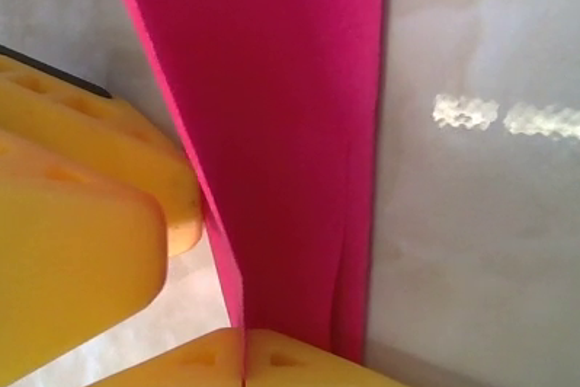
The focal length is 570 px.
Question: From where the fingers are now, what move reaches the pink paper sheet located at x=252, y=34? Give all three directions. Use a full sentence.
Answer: 0.1 centimetres right, 5.0 centimetres up and 1.5 centimetres forward to get there.

